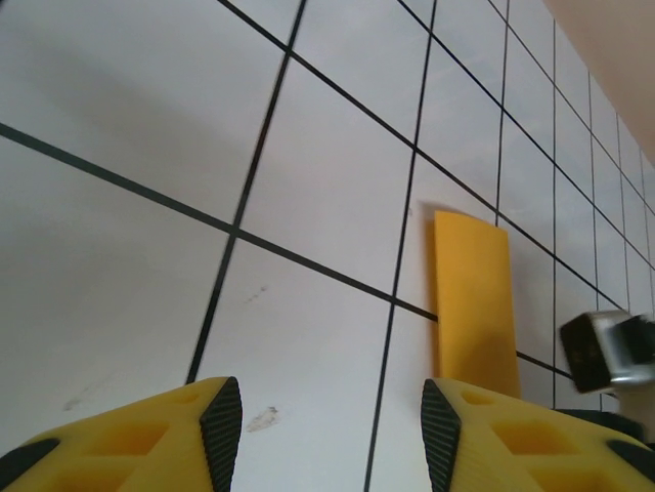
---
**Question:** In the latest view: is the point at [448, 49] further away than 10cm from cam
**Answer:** yes

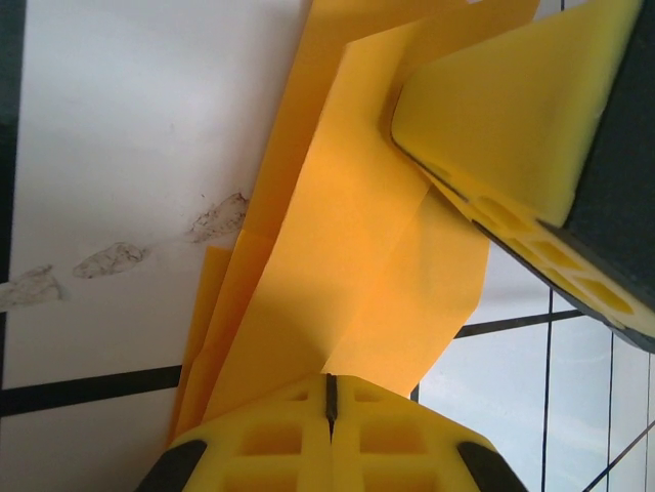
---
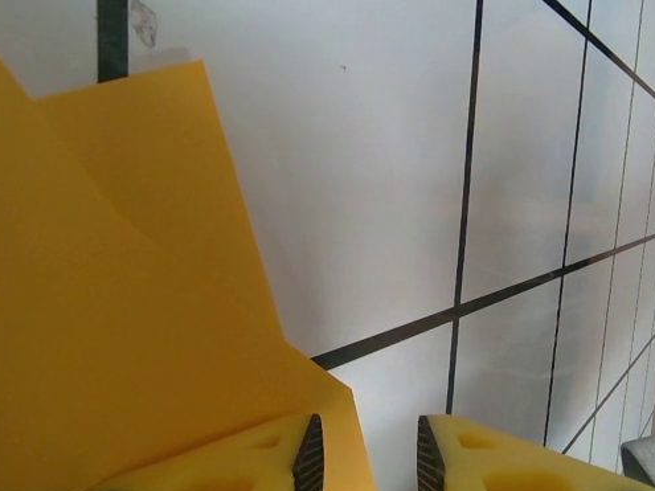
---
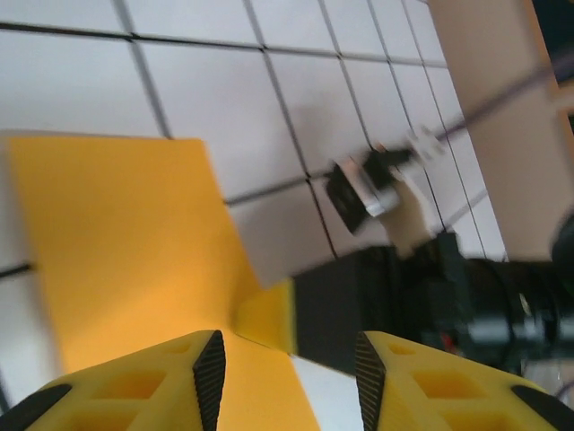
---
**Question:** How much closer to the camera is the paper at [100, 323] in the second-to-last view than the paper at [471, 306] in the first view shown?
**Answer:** 18.3cm

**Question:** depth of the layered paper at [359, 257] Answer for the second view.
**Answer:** approximately 9.1cm

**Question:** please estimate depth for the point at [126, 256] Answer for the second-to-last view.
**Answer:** approximately 6.8cm

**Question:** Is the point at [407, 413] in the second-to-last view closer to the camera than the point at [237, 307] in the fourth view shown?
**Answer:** yes

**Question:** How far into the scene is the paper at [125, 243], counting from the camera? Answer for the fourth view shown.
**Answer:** approximately 16.5cm

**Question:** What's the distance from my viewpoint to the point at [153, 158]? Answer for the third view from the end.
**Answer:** approximately 7.1cm

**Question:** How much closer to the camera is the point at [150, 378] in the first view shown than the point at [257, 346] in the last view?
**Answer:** 5.6cm

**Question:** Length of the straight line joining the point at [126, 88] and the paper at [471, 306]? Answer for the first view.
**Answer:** approximately 21.4cm

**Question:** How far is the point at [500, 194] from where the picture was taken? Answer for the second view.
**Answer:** approximately 6.4cm

